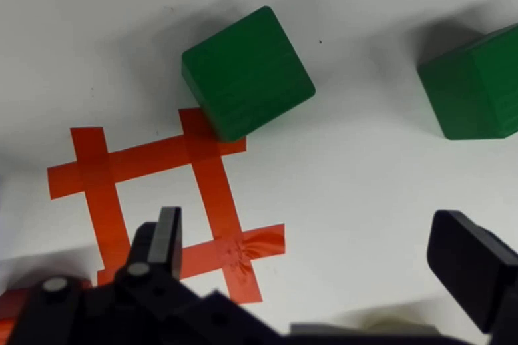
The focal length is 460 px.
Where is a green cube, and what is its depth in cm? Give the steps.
Location: (246, 78)
Opposite edges: (199, 103), (293, 48)
Size in pixels = √((293 - 199)² + (103 - 48)²) = 109 px
True size ≈ 5.3 cm
Depth = focal length × true size / size in pixels = 460 × 5.3 / 109 = 22.4 cm
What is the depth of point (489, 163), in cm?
28.5
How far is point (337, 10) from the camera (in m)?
0.27
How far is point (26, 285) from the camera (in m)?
0.27
